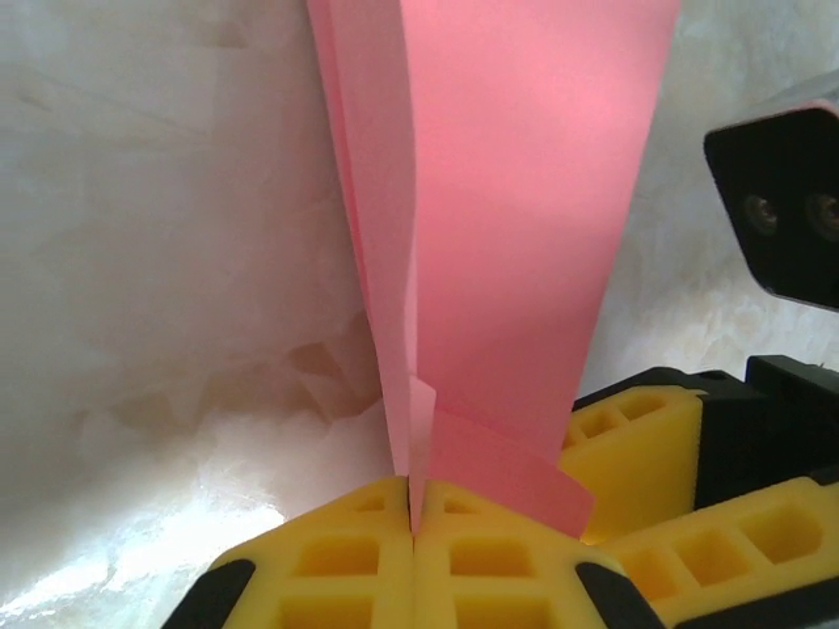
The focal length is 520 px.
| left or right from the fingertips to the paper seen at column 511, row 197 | right |
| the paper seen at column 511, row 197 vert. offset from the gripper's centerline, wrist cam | up by 3.9 centimetres |
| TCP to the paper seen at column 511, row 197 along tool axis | 7.9 centimetres |
